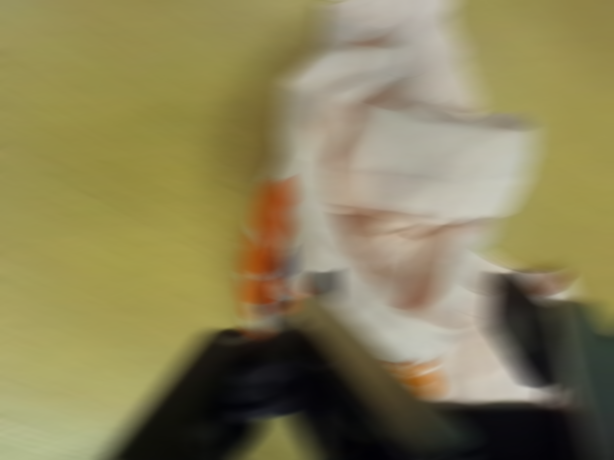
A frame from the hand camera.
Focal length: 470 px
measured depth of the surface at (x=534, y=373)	13.5 centimeters
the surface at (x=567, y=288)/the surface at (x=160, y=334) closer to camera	the surface at (x=160, y=334)
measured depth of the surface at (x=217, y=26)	26.7 centimeters
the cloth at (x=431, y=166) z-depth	25.9 centimeters
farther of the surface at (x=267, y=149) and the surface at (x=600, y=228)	the surface at (x=600, y=228)
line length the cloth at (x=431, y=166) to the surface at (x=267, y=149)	9.8 centimeters
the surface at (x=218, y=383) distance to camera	9.5 centimeters
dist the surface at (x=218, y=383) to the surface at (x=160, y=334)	21.1 centimeters
